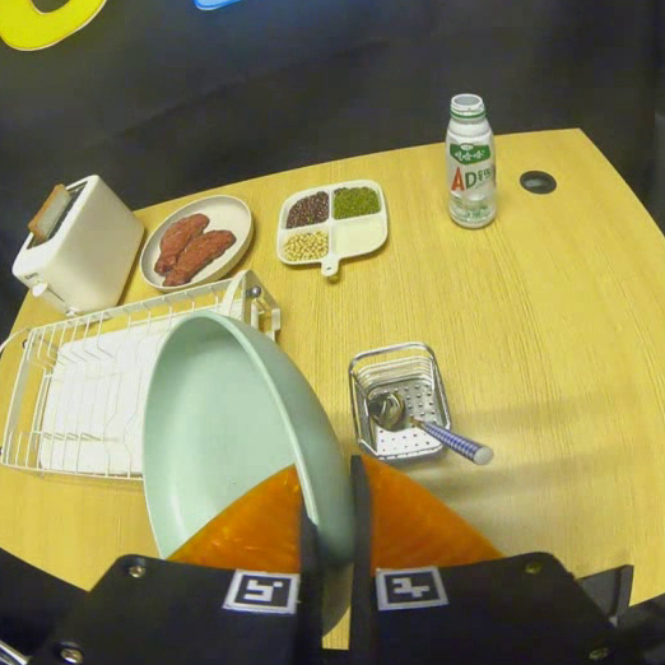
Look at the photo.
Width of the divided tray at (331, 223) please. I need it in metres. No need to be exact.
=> 0.16 m
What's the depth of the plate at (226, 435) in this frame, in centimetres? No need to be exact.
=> 21 cm
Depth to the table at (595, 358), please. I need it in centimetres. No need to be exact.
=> 37 cm
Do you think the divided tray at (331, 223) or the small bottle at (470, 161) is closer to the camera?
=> the small bottle
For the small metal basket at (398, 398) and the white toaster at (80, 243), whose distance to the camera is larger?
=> the white toaster
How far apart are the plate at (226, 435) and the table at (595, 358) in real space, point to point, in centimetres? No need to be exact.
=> 36 cm
